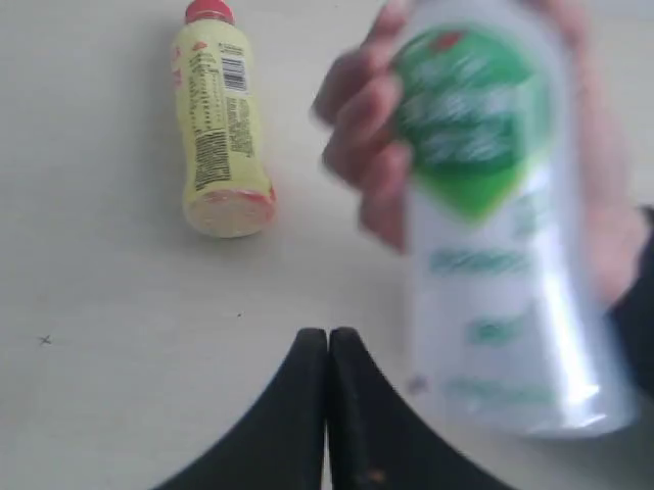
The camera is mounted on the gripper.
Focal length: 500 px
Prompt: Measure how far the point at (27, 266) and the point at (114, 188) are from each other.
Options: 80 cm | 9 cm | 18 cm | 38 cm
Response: 9 cm

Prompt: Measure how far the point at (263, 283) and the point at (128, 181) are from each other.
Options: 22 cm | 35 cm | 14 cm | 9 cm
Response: 14 cm

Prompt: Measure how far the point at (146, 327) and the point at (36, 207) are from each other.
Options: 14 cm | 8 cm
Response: 14 cm

